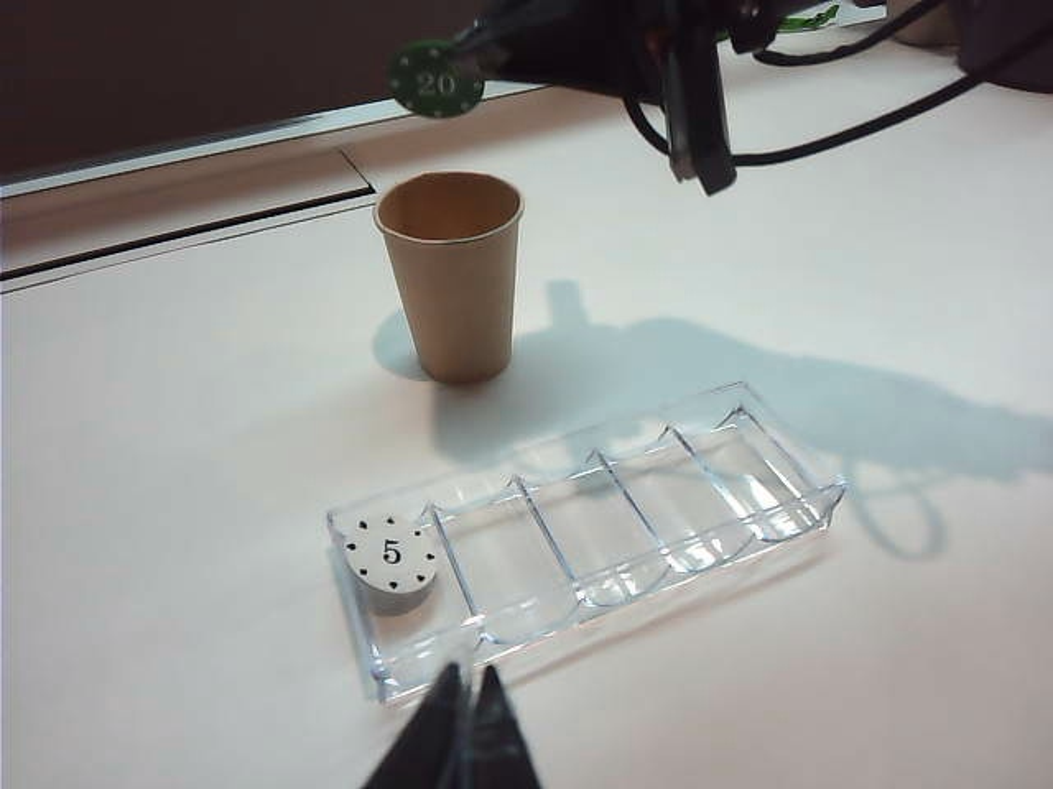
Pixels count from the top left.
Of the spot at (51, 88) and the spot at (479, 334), the spot at (479, 334) is lower.
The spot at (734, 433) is 0.00 m above the work surface.
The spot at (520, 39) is 0.18 m above the work surface.
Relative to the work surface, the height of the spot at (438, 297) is 0.06 m.
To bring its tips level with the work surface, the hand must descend 0.17 m.
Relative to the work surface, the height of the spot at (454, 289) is 0.06 m.
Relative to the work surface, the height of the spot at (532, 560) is 0.00 m.
